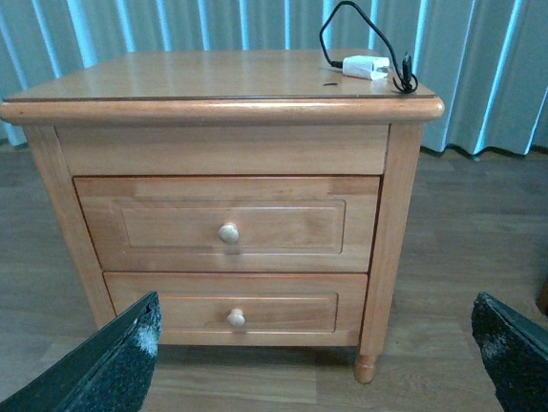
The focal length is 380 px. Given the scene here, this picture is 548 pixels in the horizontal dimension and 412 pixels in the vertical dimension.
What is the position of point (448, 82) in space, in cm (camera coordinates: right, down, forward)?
(64.5, -45.6, 140.3)

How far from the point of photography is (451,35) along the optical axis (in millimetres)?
1325

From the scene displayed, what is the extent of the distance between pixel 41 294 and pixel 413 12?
4.616ft

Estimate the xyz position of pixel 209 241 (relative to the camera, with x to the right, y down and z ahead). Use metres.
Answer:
(-0.086, 0.047, 0.506)

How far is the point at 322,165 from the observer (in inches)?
17.45

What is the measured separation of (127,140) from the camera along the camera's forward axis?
1.441 feet

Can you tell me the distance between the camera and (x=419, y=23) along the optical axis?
133.2 centimetres

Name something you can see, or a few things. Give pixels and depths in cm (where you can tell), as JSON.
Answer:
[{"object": "white plug block", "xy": [366, 67], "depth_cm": 47.4}, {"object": "black cable", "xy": [380, 35]}]

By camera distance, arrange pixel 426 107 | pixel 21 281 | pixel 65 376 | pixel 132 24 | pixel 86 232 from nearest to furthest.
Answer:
pixel 65 376
pixel 426 107
pixel 86 232
pixel 21 281
pixel 132 24

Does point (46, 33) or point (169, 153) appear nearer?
point (169, 153)

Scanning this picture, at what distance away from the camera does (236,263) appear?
0.522m

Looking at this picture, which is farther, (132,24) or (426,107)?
(132,24)

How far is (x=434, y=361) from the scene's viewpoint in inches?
26.92

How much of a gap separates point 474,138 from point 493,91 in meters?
0.187

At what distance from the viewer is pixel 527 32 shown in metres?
1.290

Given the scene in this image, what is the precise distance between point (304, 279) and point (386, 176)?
0.186 m

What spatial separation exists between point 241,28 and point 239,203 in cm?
110.9

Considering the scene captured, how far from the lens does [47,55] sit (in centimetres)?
145.8
